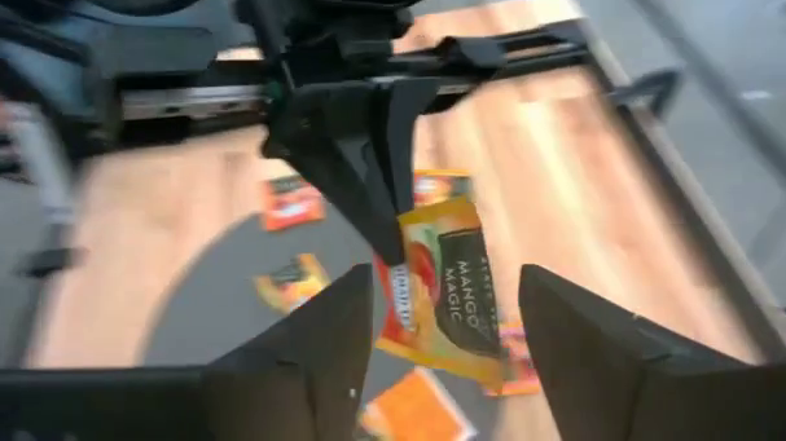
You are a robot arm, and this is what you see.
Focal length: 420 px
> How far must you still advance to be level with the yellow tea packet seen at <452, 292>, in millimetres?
40 mm
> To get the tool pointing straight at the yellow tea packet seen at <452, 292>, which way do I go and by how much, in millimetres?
right 5 mm and down 28 mm
